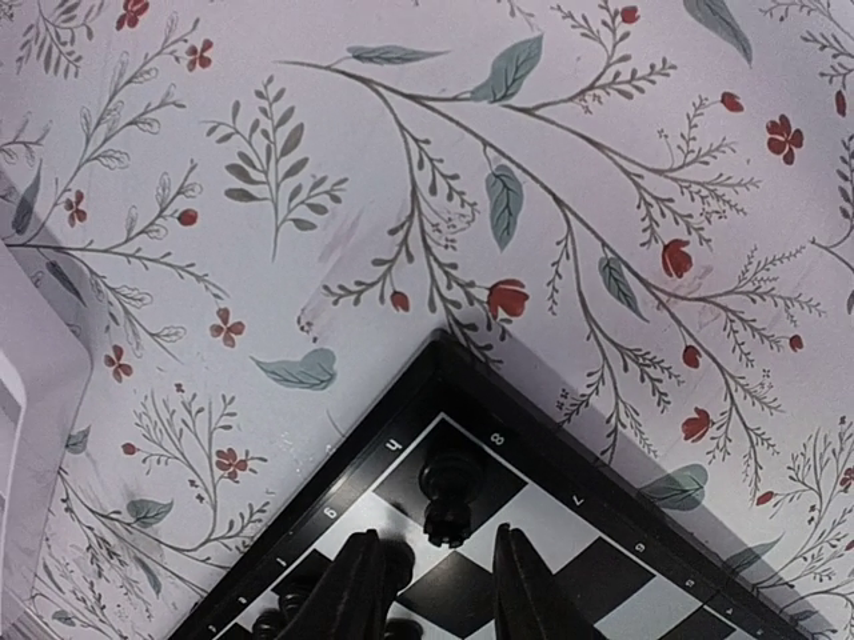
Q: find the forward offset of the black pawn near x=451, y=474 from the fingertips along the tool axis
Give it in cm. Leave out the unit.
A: 2.5
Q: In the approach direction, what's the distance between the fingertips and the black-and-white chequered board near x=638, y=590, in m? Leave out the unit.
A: 0.011
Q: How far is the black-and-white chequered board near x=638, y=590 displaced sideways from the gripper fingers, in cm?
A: right 7.0
